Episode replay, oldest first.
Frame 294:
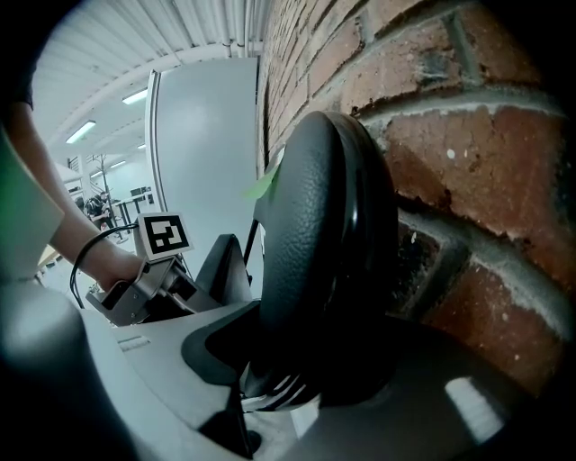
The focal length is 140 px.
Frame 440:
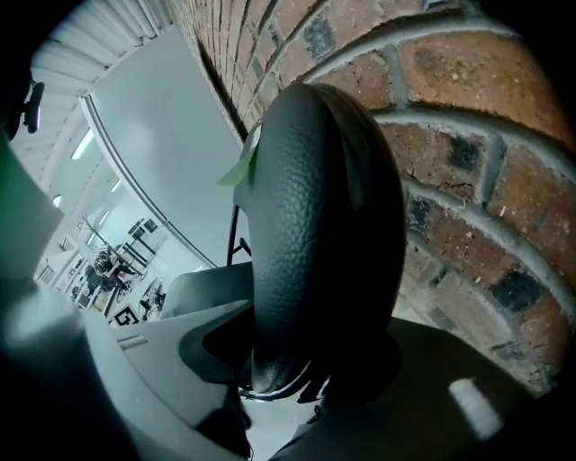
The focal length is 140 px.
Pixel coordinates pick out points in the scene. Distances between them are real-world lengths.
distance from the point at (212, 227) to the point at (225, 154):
36.7 cm.
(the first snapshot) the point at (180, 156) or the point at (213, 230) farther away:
The point at (213, 230).
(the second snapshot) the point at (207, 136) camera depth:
44.5 cm.
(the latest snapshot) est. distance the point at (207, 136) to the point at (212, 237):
49.5 cm.
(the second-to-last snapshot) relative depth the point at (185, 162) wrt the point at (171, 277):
36.8 cm.
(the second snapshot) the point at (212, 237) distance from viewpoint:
68.7 cm.
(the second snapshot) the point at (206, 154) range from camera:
48.1 cm.
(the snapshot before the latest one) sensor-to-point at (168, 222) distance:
14.5 cm.
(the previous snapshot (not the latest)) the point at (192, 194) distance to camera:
57.1 cm.
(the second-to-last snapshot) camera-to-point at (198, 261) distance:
72.3 cm.
